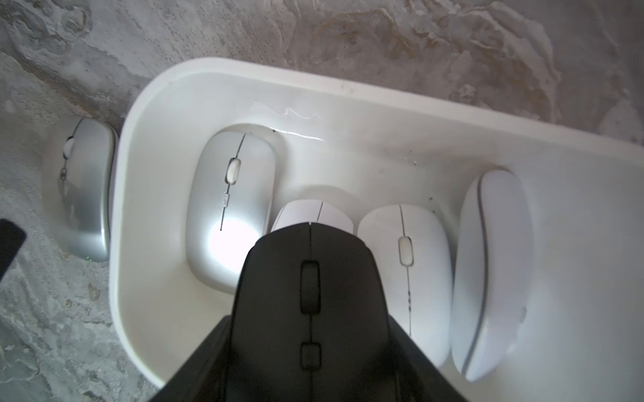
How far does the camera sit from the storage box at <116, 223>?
Roughly 11.7 centimetres.
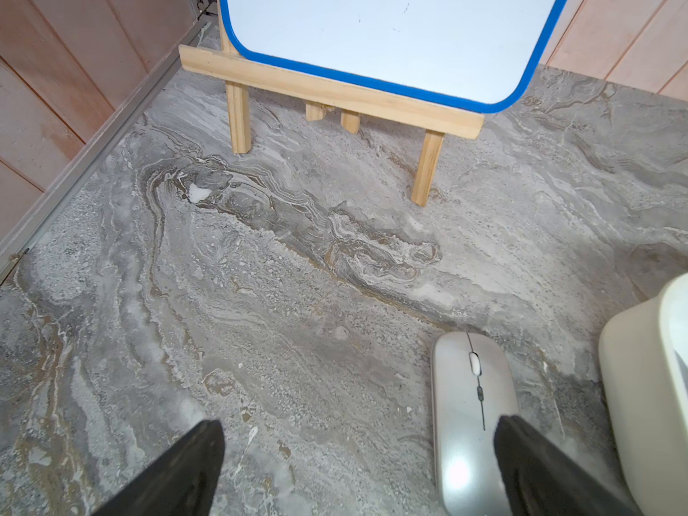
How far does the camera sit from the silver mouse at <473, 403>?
Roughly 17.8 centimetres.
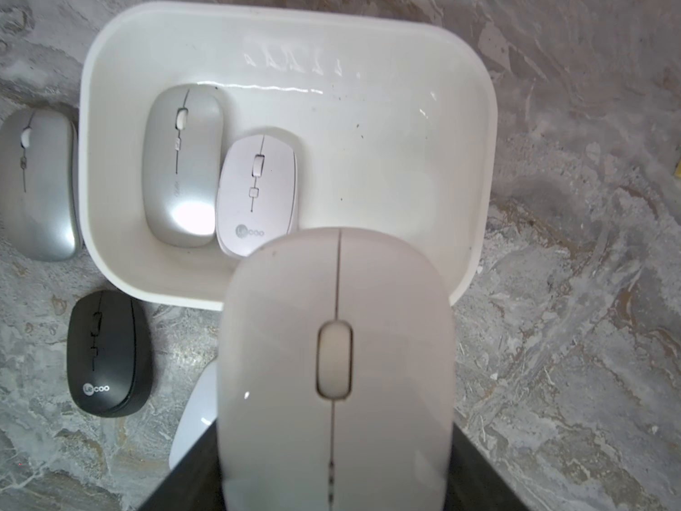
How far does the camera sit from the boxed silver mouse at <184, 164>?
Roughly 22.1 centimetres.
